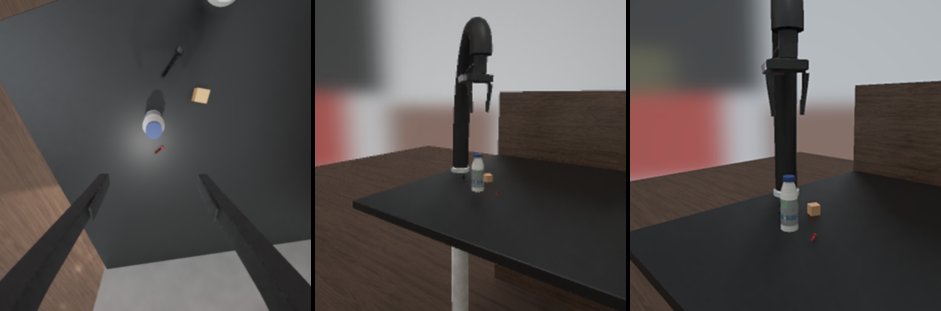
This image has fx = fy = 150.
* **Distance (the bolt at column 173, row 60, the cube at column 200, row 95):** 9.9 cm
* **depth offset the bolt at column 173, row 60 relative to the bottle at column 154, row 126:** 7.2 cm
* **shallower of the spot at column 181, row 165 and the spot at column 140, row 0:** The spot at column 140, row 0
* **depth of the spot at column 132, row 32:** 32.1 cm
* **est. distance the bottle at column 154, row 126 to the spot at column 298, row 245:** 72.9 cm
* **lens-to-cube at column 200, row 95 distance:** 34.6 cm
